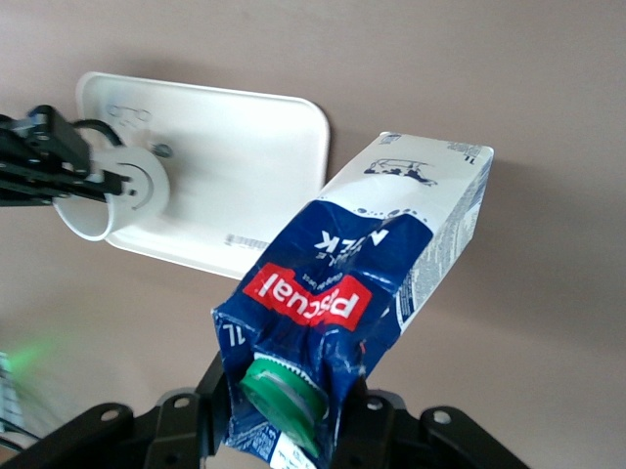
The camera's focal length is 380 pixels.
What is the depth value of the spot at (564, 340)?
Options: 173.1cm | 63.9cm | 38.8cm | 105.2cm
38.8cm
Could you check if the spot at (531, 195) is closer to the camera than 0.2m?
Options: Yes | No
No
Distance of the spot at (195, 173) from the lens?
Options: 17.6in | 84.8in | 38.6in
17.6in
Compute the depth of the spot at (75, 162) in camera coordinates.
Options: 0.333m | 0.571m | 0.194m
0.333m
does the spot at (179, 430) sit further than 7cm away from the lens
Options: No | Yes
Yes
